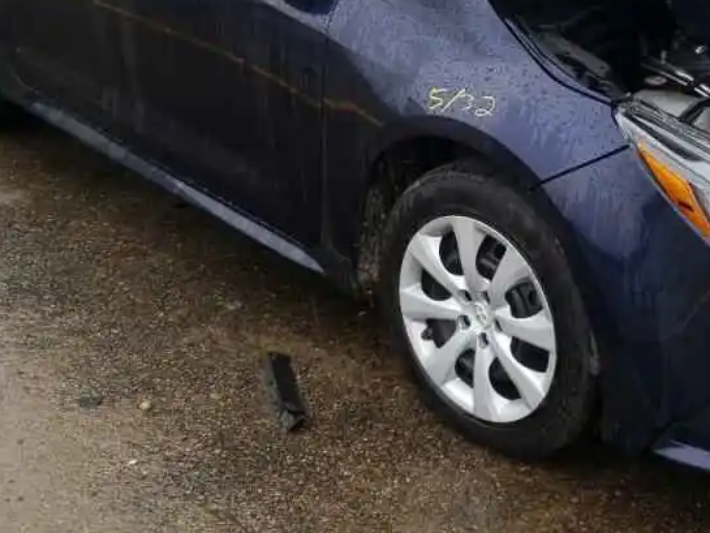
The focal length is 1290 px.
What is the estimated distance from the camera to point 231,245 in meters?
4.28

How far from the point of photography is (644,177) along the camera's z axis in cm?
249

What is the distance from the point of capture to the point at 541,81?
2693 mm

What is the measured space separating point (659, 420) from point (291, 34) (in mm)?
1344

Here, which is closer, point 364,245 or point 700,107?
point 700,107

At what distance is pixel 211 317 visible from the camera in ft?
12.6

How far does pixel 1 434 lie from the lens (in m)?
3.33

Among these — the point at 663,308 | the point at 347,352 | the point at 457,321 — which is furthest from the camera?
the point at 347,352

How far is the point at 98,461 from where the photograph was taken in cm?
320

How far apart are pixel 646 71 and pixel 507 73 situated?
1.05ft

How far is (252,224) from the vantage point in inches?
143

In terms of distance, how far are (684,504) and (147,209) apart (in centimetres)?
239

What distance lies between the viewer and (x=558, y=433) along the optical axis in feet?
9.32

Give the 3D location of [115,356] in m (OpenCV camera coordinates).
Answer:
(-0.64, 0.24, 3.67)

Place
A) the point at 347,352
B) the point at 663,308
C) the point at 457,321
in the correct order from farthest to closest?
the point at 347,352, the point at 457,321, the point at 663,308

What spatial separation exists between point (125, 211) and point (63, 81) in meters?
0.51

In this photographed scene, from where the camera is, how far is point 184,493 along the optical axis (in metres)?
3.06

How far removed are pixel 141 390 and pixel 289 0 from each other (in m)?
1.09

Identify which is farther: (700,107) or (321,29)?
(321,29)

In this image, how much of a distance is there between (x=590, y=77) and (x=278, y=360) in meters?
1.31

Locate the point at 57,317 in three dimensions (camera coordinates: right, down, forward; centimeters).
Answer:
(-85, 14, 390)

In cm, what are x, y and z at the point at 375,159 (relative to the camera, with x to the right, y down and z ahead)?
(5, -25, 308)

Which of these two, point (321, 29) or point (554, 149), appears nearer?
point (554, 149)
